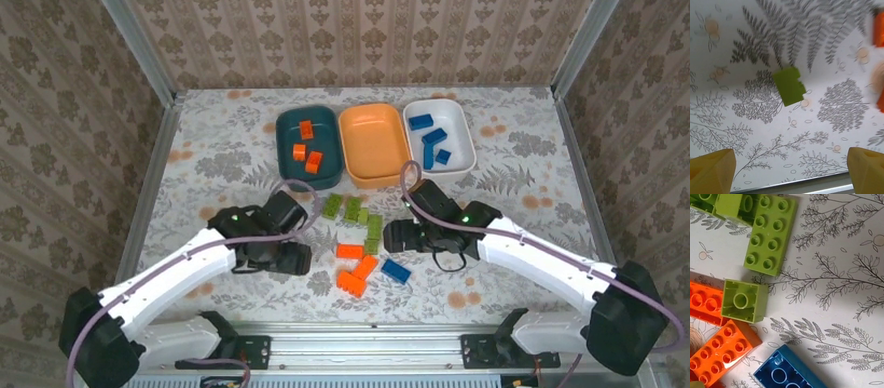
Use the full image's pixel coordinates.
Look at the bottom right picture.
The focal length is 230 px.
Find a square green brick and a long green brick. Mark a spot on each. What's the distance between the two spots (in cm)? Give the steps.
Square green brick: at (744, 300), depth ≈ 19.2 cm
Long green brick: at (770, 234), depth ≈ 18.9 cm
Offset in the image plane ≈ 5.9 cm
Depth offset = 19.2 − 18.9 = 0.3 cm
Distance = √(offset in the image plane² + depth offset²) = √(5.9² + 0.3²) = 5.9 cm
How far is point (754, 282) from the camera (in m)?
0.21
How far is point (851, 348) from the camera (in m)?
0.18
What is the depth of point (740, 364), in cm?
21.5
